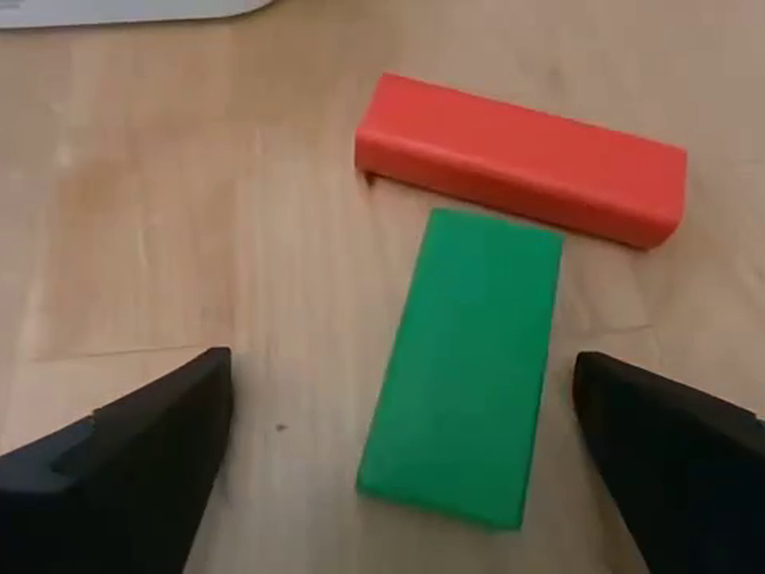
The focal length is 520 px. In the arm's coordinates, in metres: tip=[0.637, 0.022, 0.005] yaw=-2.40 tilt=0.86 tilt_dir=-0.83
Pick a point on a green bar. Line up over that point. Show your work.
Green bar: at (467, 365)
Where the gripper would land: (408, 382)
Gap right in the picture: about 0.009 m
Gap up in the picture: about -0.003 m
Picture right, in the arm's axes = (cos(yaw), sin(yaw)) = (cos(-2.40), sin(-2.40)) = (-0.737, -0.675)
Picture up, in the arm's axes = (-sin(yaw), cos(yaw)) = (0.675, -0.737)
Move = gap right * picture right + gap up * picture up = 0.009 * (-0.737, -0.675) + (-0.003) * (0.675, -0.737) = (-0.009, -0.004) m
Goal = tip + move = (0.637, 0.022) + (-0.009, -0.004) = (0.628, 0.018) m
Distance to move = sqrt((-0.009)^2 + (-0.004)^2) = 0.010 m
Lined up already (within 0.02 m)? 0.010 < 0.02, so yes
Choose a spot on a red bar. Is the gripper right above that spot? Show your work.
Red bar: at (525, 158)
Where the gripper would land: (408, 382)
Gap right in the picture: about 0.026 m
Gap up in the picture: about 0.043 m
Picture right, in the arm's axes = (cos(yaw), sin(yaw)) = (cos(-2.40), sin(-2.40)) = (-0.737, -0.675)
Picture up, in the arm's axes = (-sin(yaw), cos(yaw)) = (0.675, -0.737)
Move = gap right * picture right + gap up * picture up = 0.026 * (-0.737, -0.675) + 0.043 * (0.675, -0.737) = (0.010, -0.049) m
Goal = tip + move = (0.637, 0.022) + (0.010, -0.049) = (0.647, -0.027) m
Distance to move = sqrt(0.010^2 + (-0.049)^2) = 0.050 m
Lined up (within 0.02 m)? 0.050 >= 0.02, so no
